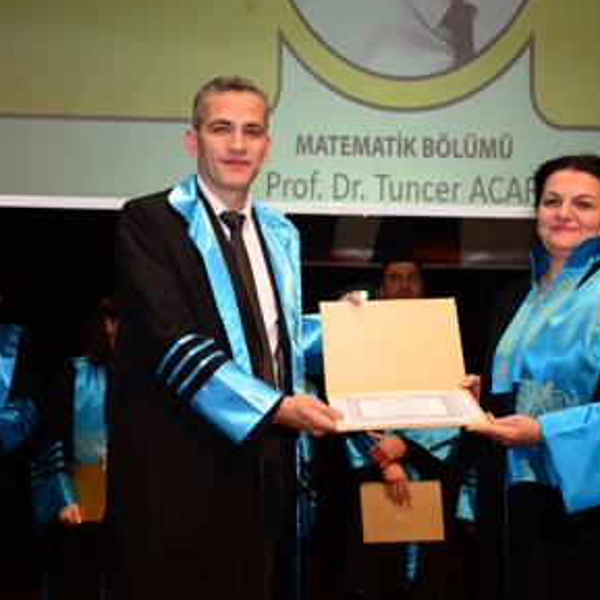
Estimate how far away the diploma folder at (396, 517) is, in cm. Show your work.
Endpoints: (360, 512), (443, 512)
Physical size ≈ 32.4 cm
Apparent size = 443 − 360 = 83 px
Focal length ≈ 1140 px
Distance from the camera = focal length × physical size ÷ apparent size = 1140 × 32.4 ÷ 83 = 445.0 cm
